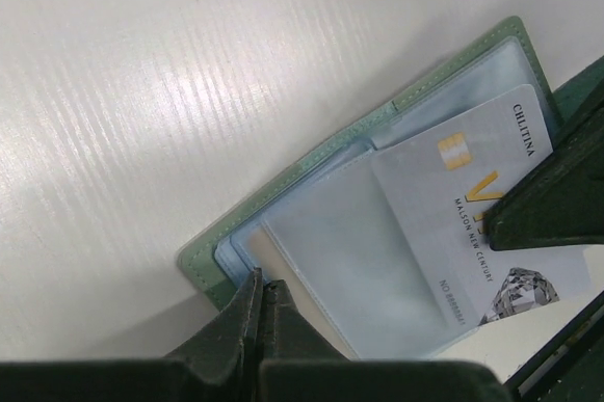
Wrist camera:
The forward distance from the fingertips along the approach axis to the card near (446, 176) is 1 in.
The gap between the jaw tips and the green cover near (197, 262) is about 1 in.
With the gripper as reference, the card near (446, 176) sits to the right.
